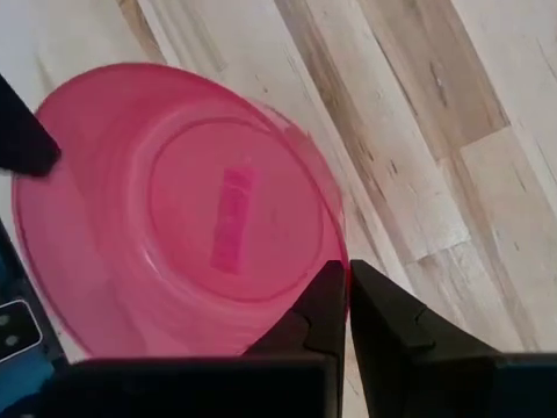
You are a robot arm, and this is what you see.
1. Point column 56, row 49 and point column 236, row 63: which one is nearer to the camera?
That would be point column 236, row 63.
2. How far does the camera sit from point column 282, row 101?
Somewhere near 24.3 cm.
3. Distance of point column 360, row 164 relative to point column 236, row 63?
Approximately 10.7 cm.
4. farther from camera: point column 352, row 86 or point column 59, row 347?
Point column 59, row 347.
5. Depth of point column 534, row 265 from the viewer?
Estimated at 19.6 cm.
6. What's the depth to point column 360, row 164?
It's about 22.8 cm away.
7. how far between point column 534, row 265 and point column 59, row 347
Around 39.3 cm.
